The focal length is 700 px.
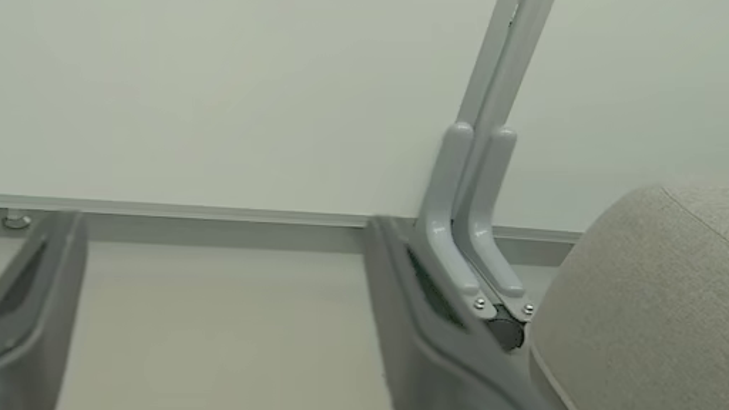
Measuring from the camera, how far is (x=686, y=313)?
62.8 cm

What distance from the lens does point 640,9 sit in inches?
39.51

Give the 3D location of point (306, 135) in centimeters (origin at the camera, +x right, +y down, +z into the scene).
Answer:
(-7.7, -9.4, 94.1)

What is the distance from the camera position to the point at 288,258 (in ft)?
3.40

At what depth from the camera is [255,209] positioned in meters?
0.97

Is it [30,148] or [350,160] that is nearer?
[30,148]

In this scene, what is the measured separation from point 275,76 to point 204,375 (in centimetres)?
38.0

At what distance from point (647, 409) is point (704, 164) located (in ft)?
2.13

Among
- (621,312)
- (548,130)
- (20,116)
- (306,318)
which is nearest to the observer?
(621,312)

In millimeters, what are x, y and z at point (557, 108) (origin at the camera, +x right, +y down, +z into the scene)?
(260, -135, 1044)

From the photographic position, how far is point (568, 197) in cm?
113.5

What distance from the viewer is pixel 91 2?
75.2cm

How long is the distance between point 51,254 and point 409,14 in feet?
2.81

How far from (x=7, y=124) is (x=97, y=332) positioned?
282mm

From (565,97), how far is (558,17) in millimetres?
119

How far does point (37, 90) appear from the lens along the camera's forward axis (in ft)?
2.56

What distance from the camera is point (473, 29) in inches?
37.06

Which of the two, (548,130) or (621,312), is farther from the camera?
(548,130)

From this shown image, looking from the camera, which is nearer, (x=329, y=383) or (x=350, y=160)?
(x=329, y=383)

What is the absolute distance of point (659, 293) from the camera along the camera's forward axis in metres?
0.66

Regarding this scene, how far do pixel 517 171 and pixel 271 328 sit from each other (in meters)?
0.44

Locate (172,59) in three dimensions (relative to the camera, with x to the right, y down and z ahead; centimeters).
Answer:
(-23.1, -18.0, 82.2)

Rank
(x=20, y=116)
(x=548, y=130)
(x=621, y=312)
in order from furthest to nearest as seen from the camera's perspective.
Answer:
(x=548, y=130)
(x=20, y=116)
(x=621, y=312)
